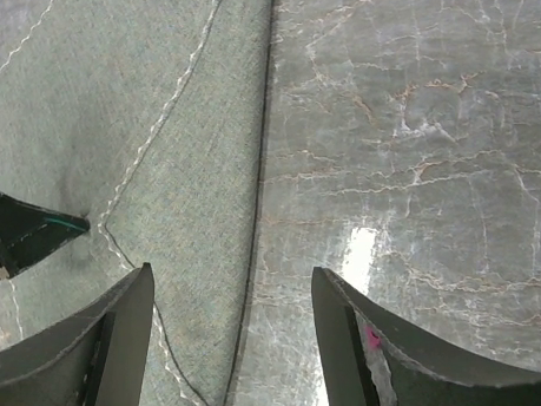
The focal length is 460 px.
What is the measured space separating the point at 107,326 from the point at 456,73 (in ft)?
0.812

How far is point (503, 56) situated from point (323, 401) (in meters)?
0.232

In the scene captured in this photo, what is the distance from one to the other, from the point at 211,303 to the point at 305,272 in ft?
0.278

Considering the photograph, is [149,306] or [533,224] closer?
[149,306]

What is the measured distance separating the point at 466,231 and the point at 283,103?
0.483ft

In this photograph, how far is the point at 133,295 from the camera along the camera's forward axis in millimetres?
118

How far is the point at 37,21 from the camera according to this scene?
49.4cm

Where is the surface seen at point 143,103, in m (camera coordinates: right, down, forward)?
(-0.112, -0.087, 0.400)

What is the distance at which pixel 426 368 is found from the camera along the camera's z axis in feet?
0.235

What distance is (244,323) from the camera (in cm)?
33.5

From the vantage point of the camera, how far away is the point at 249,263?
33.5 cm

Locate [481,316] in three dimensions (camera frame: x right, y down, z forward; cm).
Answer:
(11.5, 6.2, 25.7)

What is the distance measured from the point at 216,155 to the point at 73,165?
0.177 m

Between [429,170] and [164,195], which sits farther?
[164,195]

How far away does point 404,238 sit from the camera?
281 millimetres

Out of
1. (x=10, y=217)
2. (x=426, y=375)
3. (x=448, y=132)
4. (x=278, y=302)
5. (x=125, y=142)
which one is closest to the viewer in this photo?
(x=426, y=375)

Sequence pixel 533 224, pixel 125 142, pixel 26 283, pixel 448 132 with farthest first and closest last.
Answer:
1. pixel 26 283
2. pixel 125 142
3. pixel 448 132
4. pixel 533 224

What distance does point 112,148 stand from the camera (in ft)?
1.366

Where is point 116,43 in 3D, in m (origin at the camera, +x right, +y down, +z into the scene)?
(-0.144, -0.149, 0.423)

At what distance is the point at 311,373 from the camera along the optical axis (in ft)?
1.003

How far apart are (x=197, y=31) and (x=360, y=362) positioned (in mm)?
336

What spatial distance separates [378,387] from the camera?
0.271 ft
